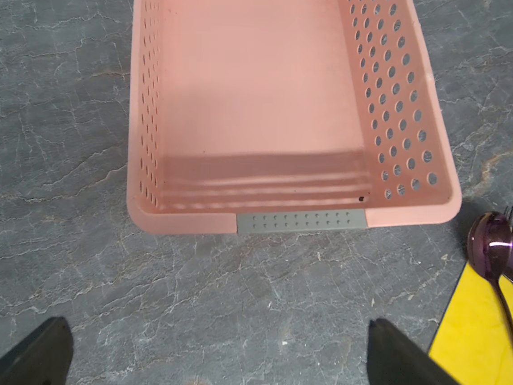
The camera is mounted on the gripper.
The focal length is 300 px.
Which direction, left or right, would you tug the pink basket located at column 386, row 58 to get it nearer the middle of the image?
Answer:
left
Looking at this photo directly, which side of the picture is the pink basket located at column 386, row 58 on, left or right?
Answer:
right
